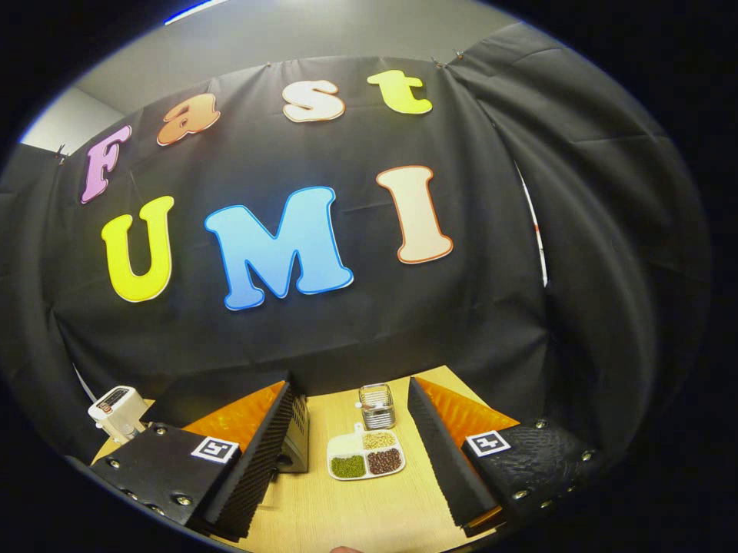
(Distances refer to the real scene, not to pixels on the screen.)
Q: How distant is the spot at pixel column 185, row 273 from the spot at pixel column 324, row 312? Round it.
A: Roughly 0.39 m in a straight line.
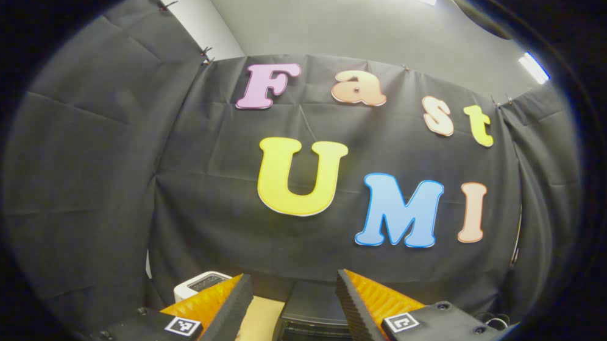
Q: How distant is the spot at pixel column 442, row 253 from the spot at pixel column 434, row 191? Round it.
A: Roughly 0.31 m in a straight line.
